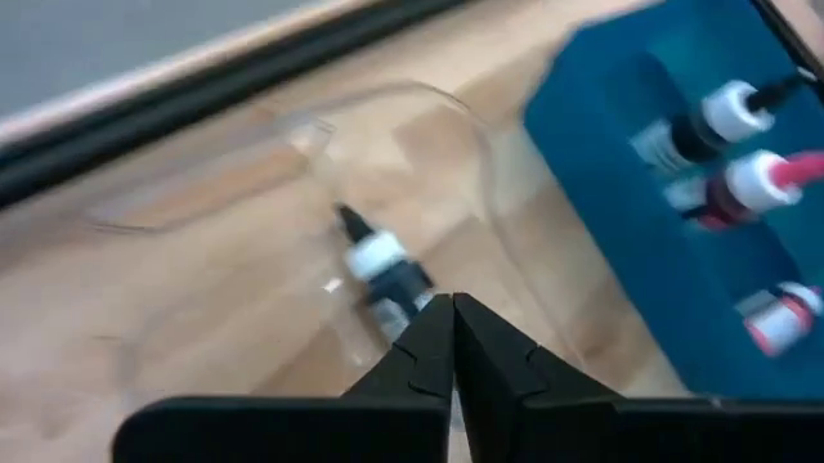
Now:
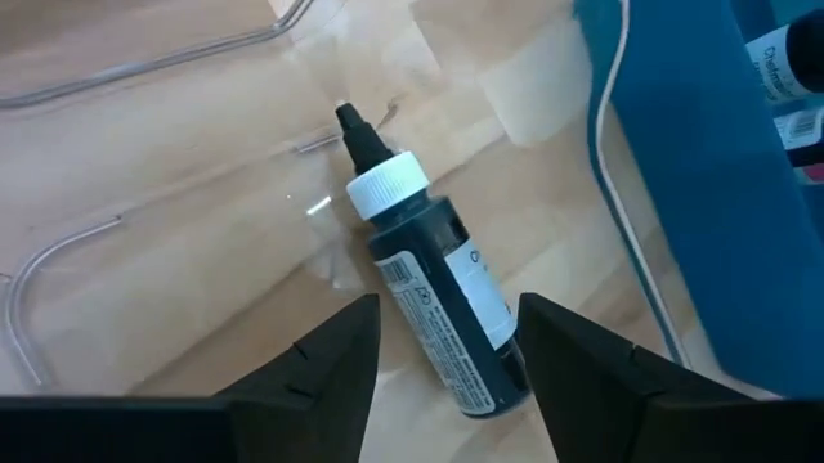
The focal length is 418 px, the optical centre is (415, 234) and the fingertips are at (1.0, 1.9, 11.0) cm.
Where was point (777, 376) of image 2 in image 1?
[722, 384]
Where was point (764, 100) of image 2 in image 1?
[648, 177]
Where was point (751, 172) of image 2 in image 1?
[656, 227]
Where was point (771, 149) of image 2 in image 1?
[662, 212]
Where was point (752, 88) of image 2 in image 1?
[639, 169]
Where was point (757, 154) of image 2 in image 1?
[655, 214]
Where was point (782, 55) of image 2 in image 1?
[666, 141]
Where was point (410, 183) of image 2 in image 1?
[389, 250]
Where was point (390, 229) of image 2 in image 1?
[378, 284]
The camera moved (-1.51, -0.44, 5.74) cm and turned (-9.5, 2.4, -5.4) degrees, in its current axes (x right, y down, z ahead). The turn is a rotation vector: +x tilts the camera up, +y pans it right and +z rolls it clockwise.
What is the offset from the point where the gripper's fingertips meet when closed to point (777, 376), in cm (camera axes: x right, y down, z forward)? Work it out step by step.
Same point in image 1: (722, 384)
Lens distortion: small
With the camera's turn undone = (722, 384) rotated by (9.5, -2.4, 5.4) degrees = (671, 331)
Shift in x = 671 − 777 = -106 px
Pixels from centre = 671 − 415 = 256 px
Depth = (focal length × move right − pixels from centre × move ahead) ÷ shift = (418 × (-1.51) − 256 × 5.74) ÷ (-106) = (-631.18 − 1469.44) ÷ (-106) = -2100.62 ÷ (-106) = 19.8 cm
Right of the camera ≈ 17.4 cm
Down from the camera ≈ 6.8 cm
Offset = (right, down, depth) − fingertips = (17.4, 6.8, 19.8) − (1.0, 1.9, 11.0) = (16.4, 4.9, 8.8) cm
Is that point where the fingertips would close? no
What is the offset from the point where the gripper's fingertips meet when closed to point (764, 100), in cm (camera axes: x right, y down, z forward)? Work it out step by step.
Same point in image 1: (648, 177)
Lens distortion: small
With the camera's turn undone = (648, 177) rotated by (9.5, -2.4, 5.4) degrees = (640, 128)
Shift in x = 640 − 764 = -124 px
Pixels from centre = 640 − 415 = 225 px
Depth = (focal length × move right − pixels from centre × move ahead) ÷ shift = (418 × (-1.51) − 225 × 5.74) ÷ (-124) = (-631.18 − 1291.5) ÷ (-124) = -1922.68 ÷ (-124) = 15.5 cm
Right of the camera ≈ 13.1 cm
Down from the camera ≈ -5.0 cm
Offset = (right, down, depth) − fingertips = (13.1, -5.0, 15.5) − (1.0, 1.9, 11.0) = (12.1, -6.9, 4.5) cm
Is that point where the fingertips would close? no
